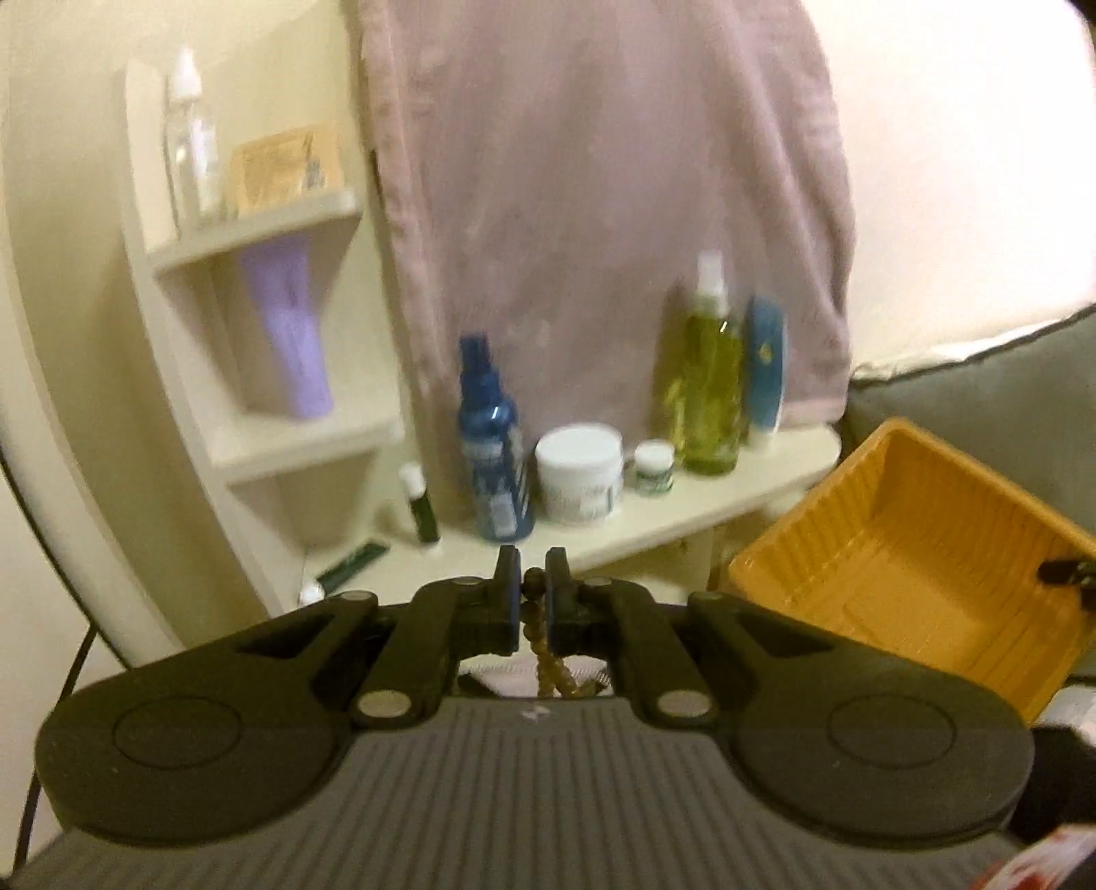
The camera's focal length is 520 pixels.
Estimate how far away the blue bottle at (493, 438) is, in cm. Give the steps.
Actual size ≈ 3.7 cm
Edges: (461, 444), (519, 435)
Size in the image = √((519 - 461)² + (444 - 435)²) = 59 px
Distance from the camera = focal length · actual size / size in the image = 520 · 3.7 / 59 = 32.6 cm
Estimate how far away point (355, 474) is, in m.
0.37
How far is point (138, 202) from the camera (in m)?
0.18
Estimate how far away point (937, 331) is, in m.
0.55
